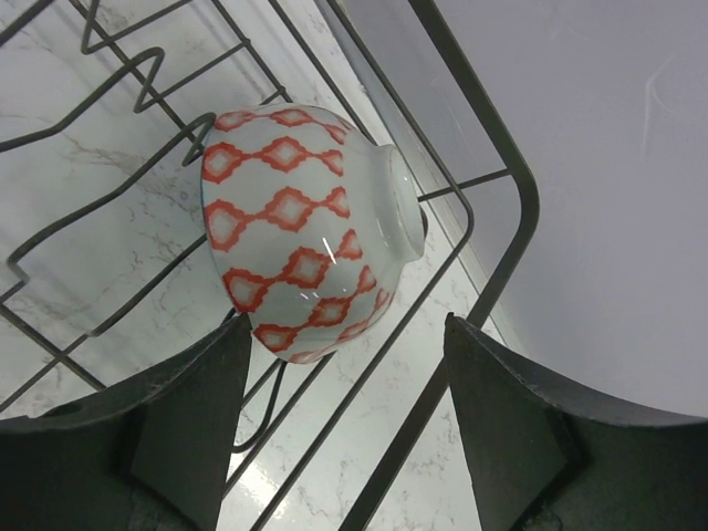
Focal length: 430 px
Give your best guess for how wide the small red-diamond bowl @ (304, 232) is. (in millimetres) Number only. 85
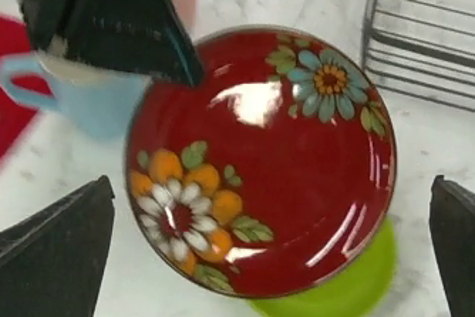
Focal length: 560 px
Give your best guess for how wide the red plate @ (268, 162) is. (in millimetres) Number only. 157
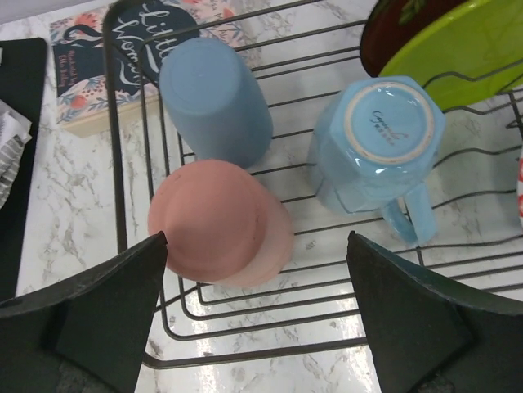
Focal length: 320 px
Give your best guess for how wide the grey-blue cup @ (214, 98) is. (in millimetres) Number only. 62
